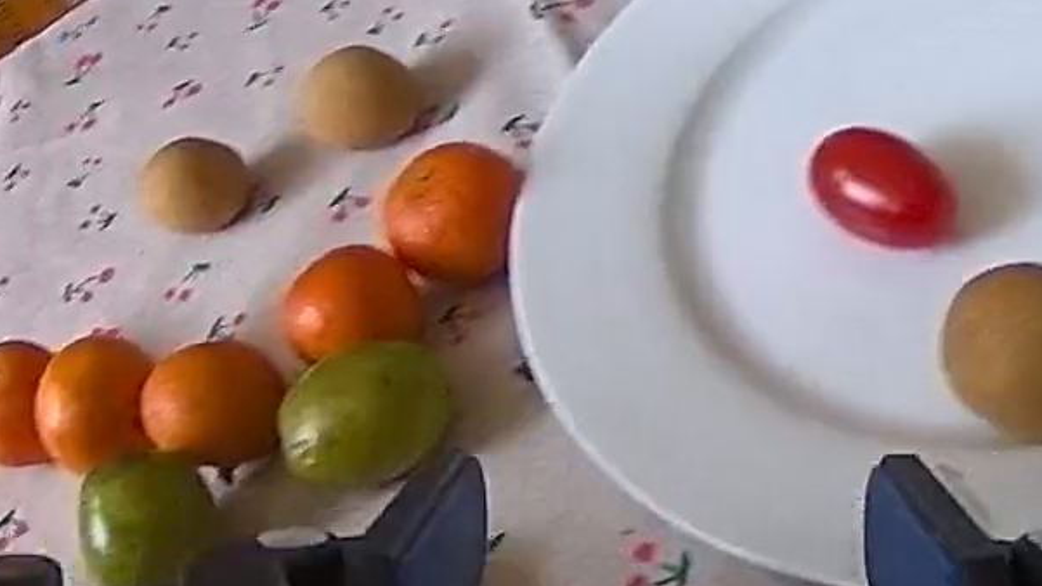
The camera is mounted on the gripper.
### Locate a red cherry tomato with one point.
(876, 186)

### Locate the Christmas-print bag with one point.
This photo doesn't show any Christmas-print bag.

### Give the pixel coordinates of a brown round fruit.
(1023, 347)

